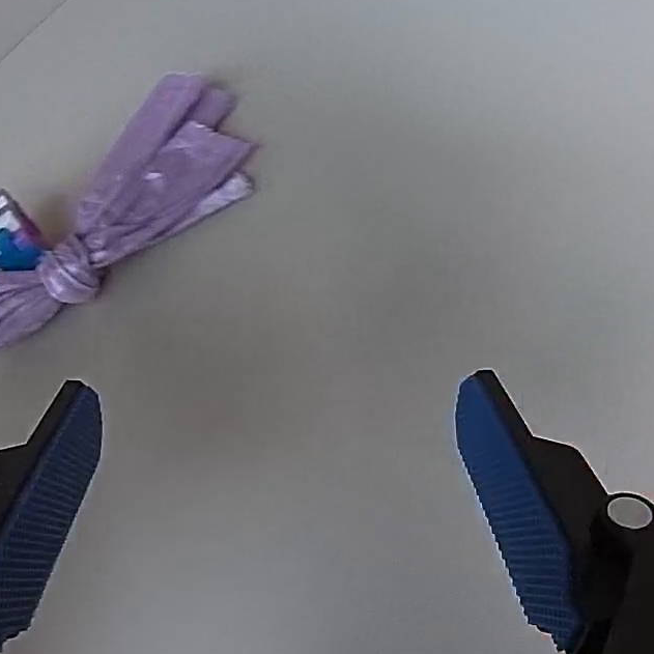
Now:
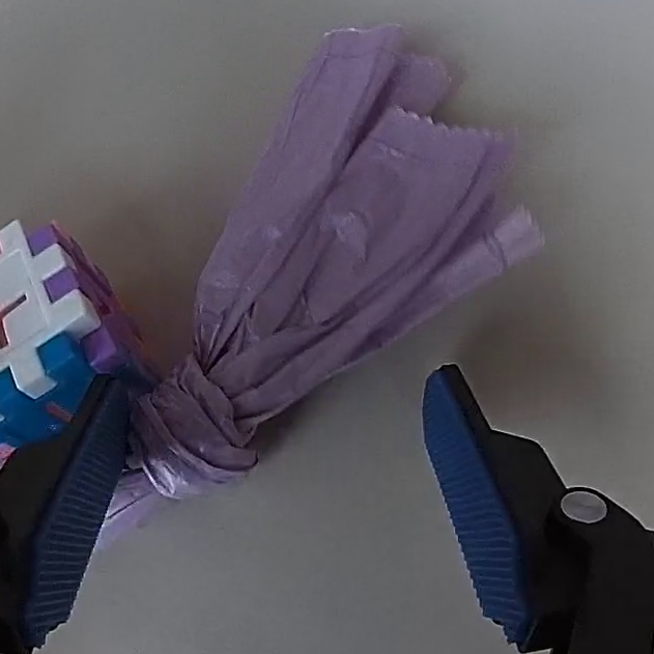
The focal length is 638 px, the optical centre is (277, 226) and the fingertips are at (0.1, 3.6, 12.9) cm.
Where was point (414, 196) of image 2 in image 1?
[194, 166]
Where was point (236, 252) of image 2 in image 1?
[98, 186]
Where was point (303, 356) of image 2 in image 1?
[127, 237]
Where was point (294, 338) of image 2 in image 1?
[123, 229]
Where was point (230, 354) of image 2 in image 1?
[92, 233]
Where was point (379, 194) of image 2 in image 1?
[175, 164]
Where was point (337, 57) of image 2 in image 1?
[168, 89]
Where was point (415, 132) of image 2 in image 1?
[200, 134]
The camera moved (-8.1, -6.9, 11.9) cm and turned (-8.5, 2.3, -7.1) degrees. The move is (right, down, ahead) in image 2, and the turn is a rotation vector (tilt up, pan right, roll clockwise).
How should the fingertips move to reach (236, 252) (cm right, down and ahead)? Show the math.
Same point in image 1: (98, 186)
Lens distortion: small
Corrected for the turn = (98, 186) rotated by (8.5, -2.3, 7.1) degrees = (78, 64)
Shift in y = 64 - 252 = -188 px
Pixels from centre = 64 - 226 = -162 px
Depth = (focal length × move down - pixels from centre × move ahead) / shift = (638 × (-6.9) - (-162) × 11.9) / (-188) = (-4402.2 - (-1927.8)) / (-188) = -2474.4 / (-188) = 13.2 cm
Right of the camera = (x - centre x) × depth / focal length = (236 - 277) × 13.2 / 638 = -0.8 cm
Down from the camera = (y - centre y) × depth / focal length = (252 - 226) × 13.2 / 638 = 0.5 cm
From the fingertips = (right, down, depth) - fingertips = (-0.8, 0.5, 13.2) - (0.1, 3.6, 12.9) = (-0.9, -3.1, 0.3) cm
Would closing now pinch that exact spot? no
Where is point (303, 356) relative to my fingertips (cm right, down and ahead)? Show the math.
Same point in image 1: (127, 237)
Lens distortion: small
Corrected for the turn = (127, 237) rotated by (8.5, -2.3, 7.1) degrees = (104, 121)
Shift in y = 121 - 356 = -235 px
Pixels from centre = 121 - 226 = -105 px
Depth = (focal length × move down - pixels from centre × move ahead) / shift = (638 × (-6.9) - (-105) × 11.9) / (-235) = (-4402.2 - (-1249.5)) / (-235) = -3152.7 / (-235) = 13.4 cm
Right of the camera = (x - centre x) × depth / focal length = (303 - 277) × 13.4 / 638 = 0.5 cm
Down from the camera = (y - centre y) × depth / focal length = (356 - 226) × 13.4 / 638 = 2.7 cm
From the fingertips = (right, down, depth) - fingertips = (0.5, 2.7, 13.4) - (0.1, 3.6, 12.9) = (0.4, -0.9, 0.5) cm
Would closing now pinch that exact spot? maybe
